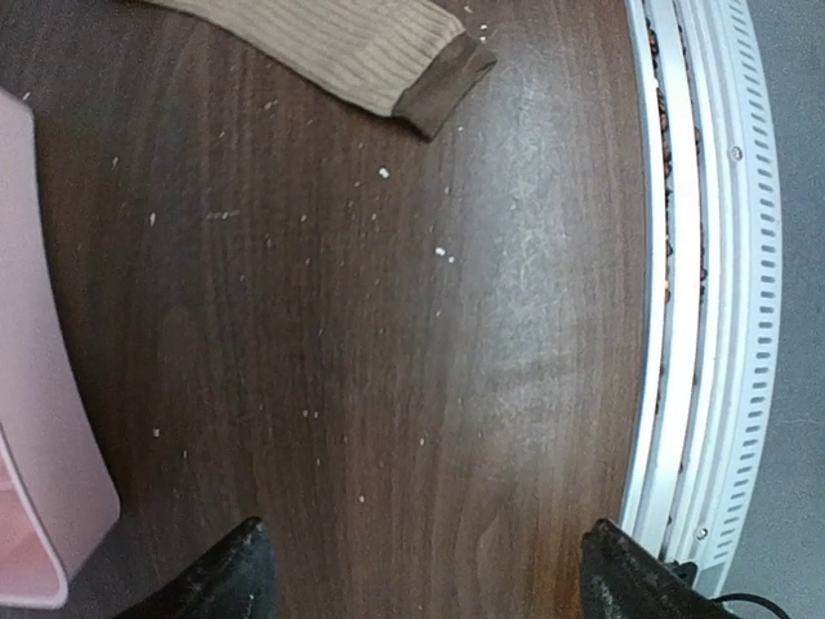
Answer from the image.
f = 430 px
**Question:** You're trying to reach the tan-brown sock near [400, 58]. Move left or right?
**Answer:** left

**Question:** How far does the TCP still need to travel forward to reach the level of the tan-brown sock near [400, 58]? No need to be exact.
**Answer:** 7 in

